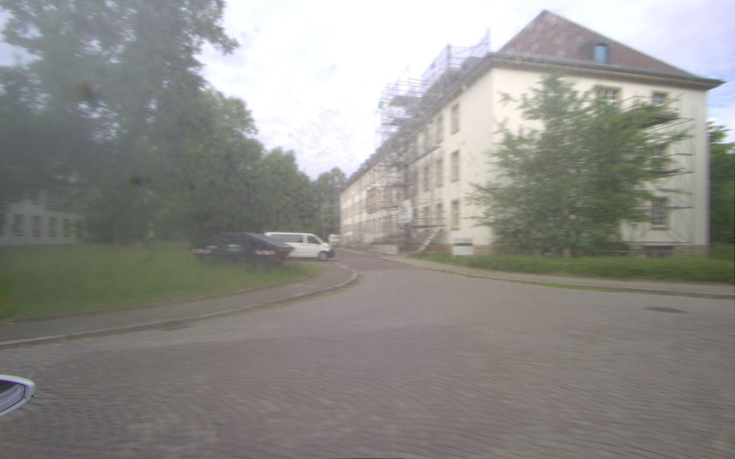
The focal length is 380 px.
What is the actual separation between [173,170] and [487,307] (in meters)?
25.1

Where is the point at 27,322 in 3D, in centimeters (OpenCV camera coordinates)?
(-642, 156, 709)

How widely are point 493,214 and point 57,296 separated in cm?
1713

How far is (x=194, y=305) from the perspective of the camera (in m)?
8.96

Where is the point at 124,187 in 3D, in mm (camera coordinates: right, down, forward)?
(-15884, -3061, 24522)

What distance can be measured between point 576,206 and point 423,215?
18399 mm

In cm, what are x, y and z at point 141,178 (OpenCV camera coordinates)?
(-1799, -445, 2980)

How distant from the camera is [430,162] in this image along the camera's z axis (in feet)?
109

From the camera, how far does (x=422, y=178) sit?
115 ft

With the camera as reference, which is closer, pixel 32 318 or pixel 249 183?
pixel 32 318

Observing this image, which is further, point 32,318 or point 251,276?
point 251,276

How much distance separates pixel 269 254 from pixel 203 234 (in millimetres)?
32880

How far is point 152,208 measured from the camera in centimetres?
2746

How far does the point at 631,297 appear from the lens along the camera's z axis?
1042 cm

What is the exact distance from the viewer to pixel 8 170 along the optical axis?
71.9 feet

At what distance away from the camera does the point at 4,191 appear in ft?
71.7

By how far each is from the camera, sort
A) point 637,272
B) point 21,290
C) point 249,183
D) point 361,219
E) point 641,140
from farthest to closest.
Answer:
1. point 361,219
2. point 249,183
3. point 641,140
4. point 637,272
5. point 21,290

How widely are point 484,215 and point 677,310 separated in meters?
16.0

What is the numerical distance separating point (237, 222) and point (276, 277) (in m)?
31.2

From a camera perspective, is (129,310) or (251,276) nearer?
(129,310)

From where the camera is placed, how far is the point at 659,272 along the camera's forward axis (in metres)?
13.2

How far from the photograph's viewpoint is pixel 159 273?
10963 mm

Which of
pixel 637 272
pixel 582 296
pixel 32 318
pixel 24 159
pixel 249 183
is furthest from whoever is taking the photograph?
pixel 249 183
